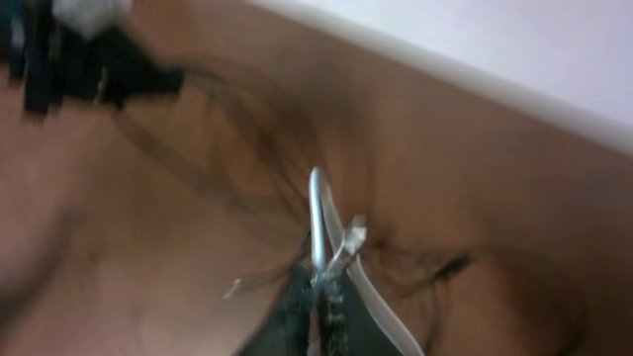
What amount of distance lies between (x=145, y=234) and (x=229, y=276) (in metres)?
0.14

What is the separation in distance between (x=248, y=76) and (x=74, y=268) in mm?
400

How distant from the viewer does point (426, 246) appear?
387mm

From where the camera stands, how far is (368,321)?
0.204 ft

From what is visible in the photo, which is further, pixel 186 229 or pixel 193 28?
pixel 193 28

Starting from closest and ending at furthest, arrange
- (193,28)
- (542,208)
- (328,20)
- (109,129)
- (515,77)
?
(542,208) < (515,77) < (109,129) < (328,20) < (193,28)

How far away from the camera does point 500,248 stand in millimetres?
376

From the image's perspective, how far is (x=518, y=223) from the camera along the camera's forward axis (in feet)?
1.27

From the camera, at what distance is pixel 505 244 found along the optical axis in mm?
378

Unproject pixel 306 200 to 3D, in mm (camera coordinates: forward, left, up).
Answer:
(440, 10, -32)

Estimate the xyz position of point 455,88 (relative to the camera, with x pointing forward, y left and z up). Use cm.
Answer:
(51.2, -22.7, 14.1)

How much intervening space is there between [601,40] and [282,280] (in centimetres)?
47.1

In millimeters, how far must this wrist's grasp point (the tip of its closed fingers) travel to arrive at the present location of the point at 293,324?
35

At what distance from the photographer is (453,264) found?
373 mm

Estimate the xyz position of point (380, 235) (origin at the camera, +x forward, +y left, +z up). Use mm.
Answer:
(401, -83, -74)

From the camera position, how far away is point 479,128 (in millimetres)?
468

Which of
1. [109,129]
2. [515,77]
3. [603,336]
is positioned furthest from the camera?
[109,129]

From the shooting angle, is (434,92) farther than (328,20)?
No

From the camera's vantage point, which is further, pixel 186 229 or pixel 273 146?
pixel 273 146

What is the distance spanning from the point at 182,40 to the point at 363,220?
545 millimetres

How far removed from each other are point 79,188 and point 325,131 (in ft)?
1.30

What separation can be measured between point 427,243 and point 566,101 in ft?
0.96

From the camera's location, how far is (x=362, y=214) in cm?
42.0

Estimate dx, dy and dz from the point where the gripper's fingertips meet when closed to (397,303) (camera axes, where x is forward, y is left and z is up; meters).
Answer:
(0.264, -0.094, -0.107)

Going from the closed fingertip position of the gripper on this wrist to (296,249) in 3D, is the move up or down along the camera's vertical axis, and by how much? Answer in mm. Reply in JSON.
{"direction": "down", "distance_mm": 57}

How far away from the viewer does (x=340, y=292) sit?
0.07 meters

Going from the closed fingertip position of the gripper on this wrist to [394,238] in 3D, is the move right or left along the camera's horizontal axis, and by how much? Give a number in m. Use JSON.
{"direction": "right", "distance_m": 0.100}
